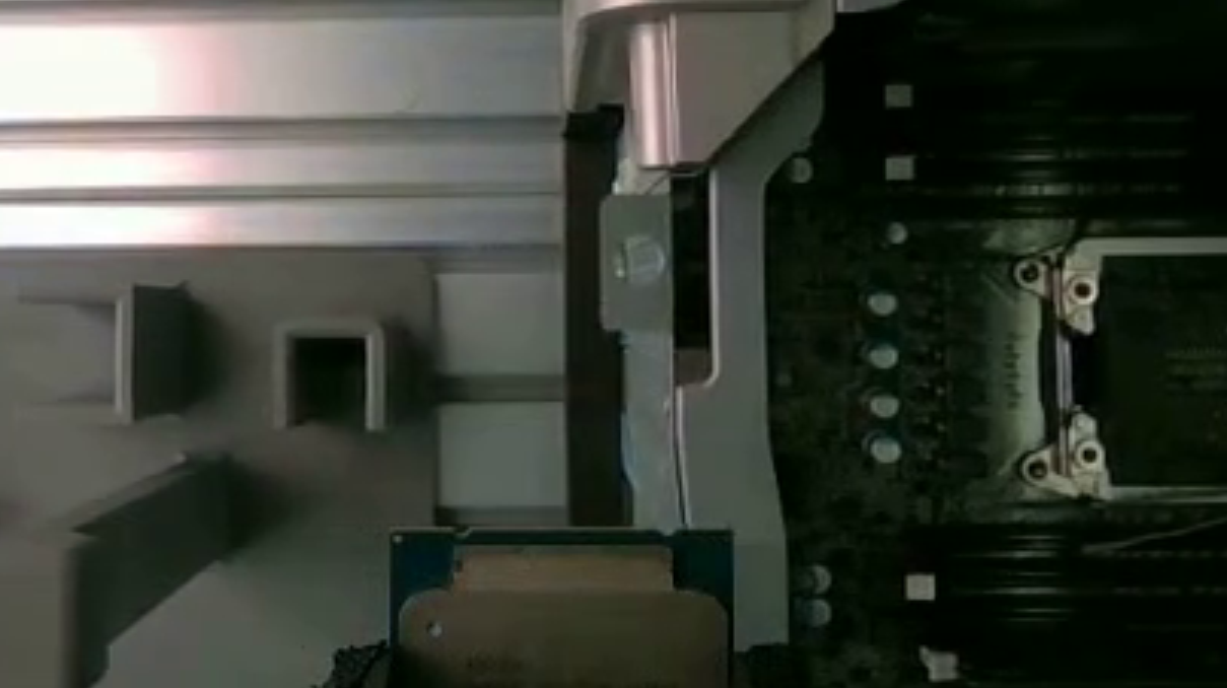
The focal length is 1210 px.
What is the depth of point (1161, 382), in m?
0.34
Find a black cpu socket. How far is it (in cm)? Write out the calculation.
Position in the image: (1198, 375)
Edges: (1195, 257), (1195, 485)
Size in pixels = 485 - 257 = 228 px
Actual size ≈ 6.4 cm
Depth = focal length * actual size / size in pixels = 1210 * 6.4 / 228 = 34.0 cm
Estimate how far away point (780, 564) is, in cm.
19.7
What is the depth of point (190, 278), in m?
0.37
